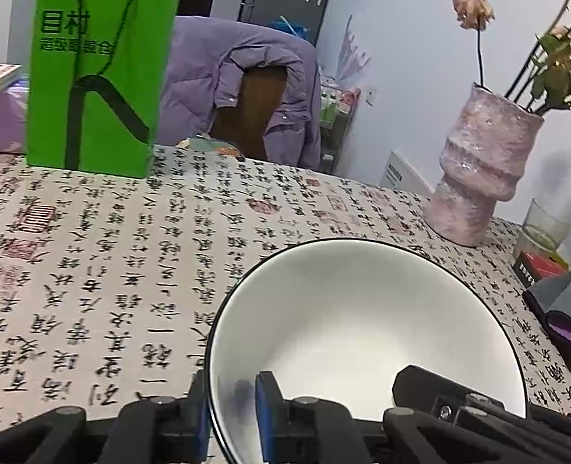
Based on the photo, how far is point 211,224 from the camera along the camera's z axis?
0.519 m

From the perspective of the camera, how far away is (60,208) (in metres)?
0.463

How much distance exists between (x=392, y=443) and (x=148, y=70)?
1.735 ft

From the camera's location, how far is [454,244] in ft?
2.220

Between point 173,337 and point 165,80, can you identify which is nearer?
point 173,337

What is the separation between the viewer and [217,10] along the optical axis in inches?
171.30

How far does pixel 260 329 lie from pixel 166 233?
0.343 m

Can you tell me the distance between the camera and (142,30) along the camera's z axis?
0.480m

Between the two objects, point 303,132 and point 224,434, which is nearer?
point 224,434

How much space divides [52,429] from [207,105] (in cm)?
120.3

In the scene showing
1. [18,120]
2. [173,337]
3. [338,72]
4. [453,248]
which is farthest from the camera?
[338,72]

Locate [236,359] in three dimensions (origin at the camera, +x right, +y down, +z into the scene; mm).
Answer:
(-16, 43, 143)

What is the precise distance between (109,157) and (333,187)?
36.3 cm

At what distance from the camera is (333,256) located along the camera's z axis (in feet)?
0.574

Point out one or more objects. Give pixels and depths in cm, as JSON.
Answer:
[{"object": "green paper bag", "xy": [100, 73], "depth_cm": 49.3}, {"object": "patterned tablecloth", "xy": [7, 294], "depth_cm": 32.6}]

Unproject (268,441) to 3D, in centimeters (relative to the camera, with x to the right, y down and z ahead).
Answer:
(-0.3, 5.0, 9.6)

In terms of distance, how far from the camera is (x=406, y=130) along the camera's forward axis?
1.644m

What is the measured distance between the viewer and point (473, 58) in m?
1.261
